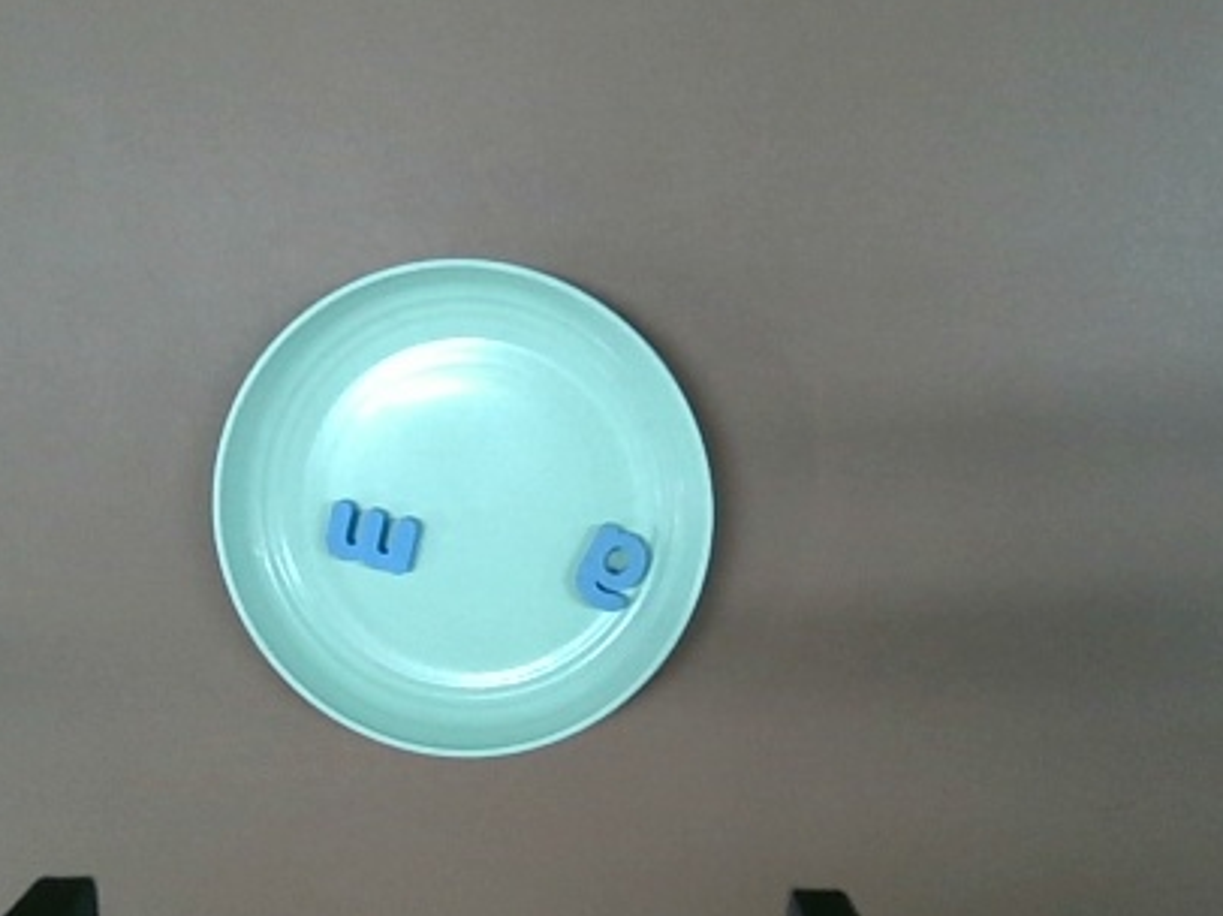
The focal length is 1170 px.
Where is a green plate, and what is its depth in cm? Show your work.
Position in the image: (480, 402)
Edge pixels: (215, 507), (712, 507)
Size in the image = 712 - 215 = 497 px
Real size ≈ 19.8 cm
Depth = focal length · real size / size in the image = 1170 · 19.8 / 497 = 46.6 cm
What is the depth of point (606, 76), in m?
0.46
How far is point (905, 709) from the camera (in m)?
0.48
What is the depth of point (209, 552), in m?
0.50
